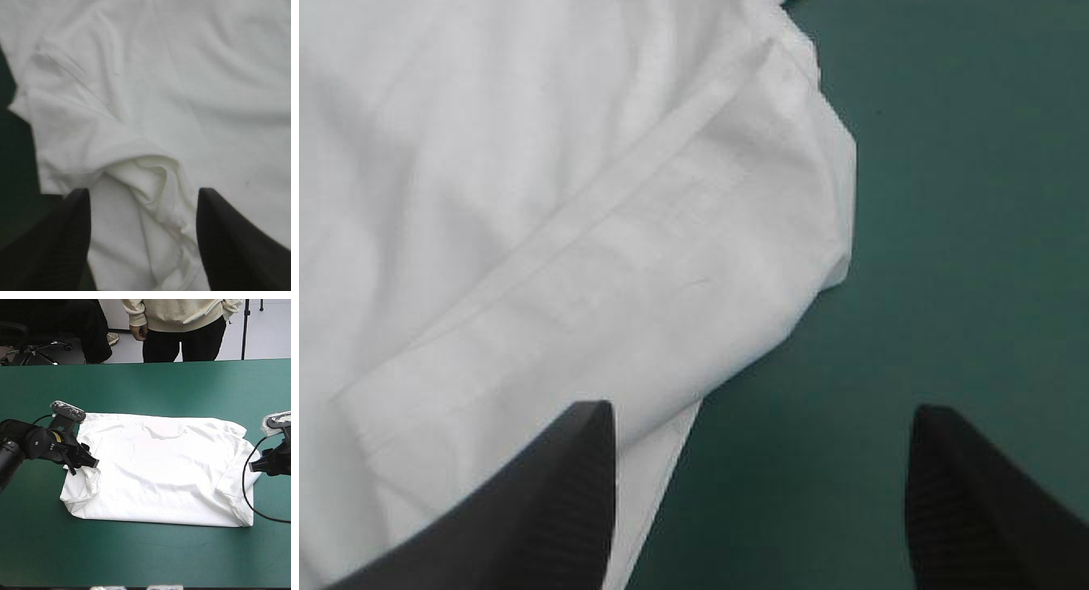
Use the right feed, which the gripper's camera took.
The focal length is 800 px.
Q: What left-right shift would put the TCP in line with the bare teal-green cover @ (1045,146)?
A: 10.5 cm right
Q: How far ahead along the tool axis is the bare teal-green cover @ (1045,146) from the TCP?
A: 18.7 cm
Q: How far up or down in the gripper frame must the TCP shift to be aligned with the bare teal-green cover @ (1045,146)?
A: 0.5 cm up
